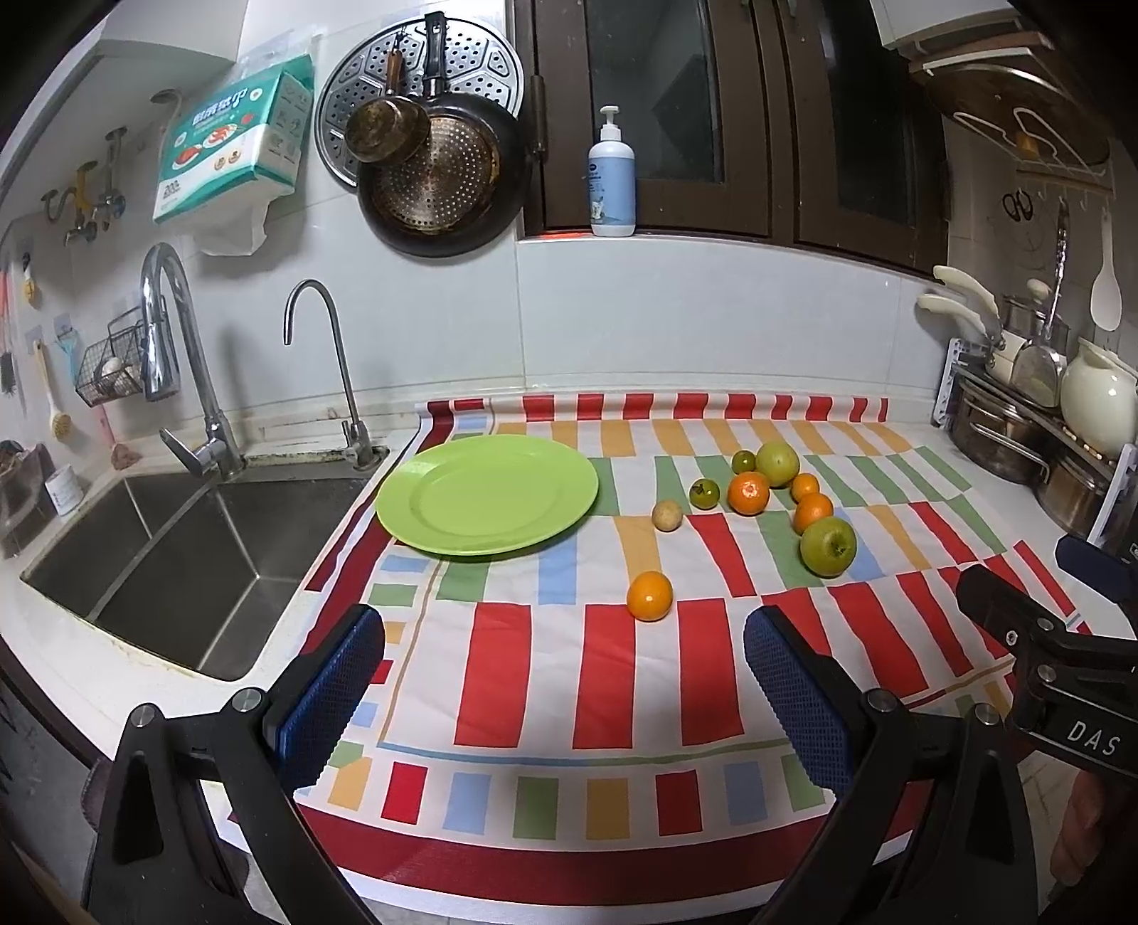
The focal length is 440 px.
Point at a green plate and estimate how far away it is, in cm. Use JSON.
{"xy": [499, 492], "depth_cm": 43.9}
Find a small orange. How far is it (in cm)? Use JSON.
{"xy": [816, 505], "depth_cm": 34.3}
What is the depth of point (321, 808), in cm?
16.8
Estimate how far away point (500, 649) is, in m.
0.279
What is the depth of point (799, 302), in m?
0.516
